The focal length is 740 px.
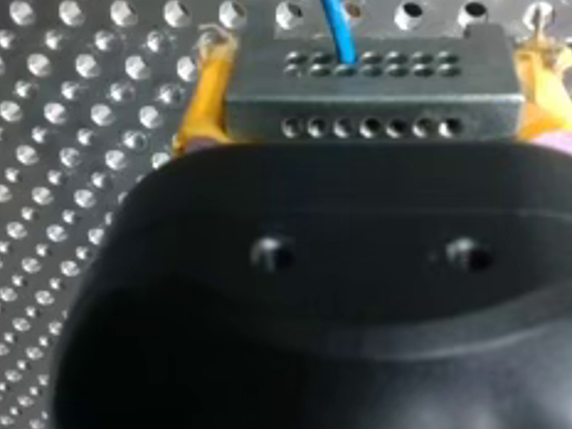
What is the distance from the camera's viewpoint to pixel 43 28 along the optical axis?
0.276 metres

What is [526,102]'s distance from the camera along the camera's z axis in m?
0.120

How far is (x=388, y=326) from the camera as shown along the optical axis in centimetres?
6.8

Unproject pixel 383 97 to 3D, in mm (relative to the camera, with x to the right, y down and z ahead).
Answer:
(15, -18, 114)

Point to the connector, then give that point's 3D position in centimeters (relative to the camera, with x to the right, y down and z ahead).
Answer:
(373,97), at (1.4, -1.8, 11.4)

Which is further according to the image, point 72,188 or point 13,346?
point 13,346

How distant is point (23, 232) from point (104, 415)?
29.1cm

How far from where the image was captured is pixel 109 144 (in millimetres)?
301

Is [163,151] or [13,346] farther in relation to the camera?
[13,346]

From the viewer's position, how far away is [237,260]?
0.250ft

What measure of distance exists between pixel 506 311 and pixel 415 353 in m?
0.010

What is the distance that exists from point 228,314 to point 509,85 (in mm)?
67

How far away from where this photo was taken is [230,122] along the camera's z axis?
0.393ft

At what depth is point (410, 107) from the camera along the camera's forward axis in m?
0.114

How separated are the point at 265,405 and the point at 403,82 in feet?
0.217

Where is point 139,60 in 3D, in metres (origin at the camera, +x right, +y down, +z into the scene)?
(-0.054, -0.057, 0.276)

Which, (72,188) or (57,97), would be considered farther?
(72,188)

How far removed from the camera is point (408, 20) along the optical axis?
0.236 m
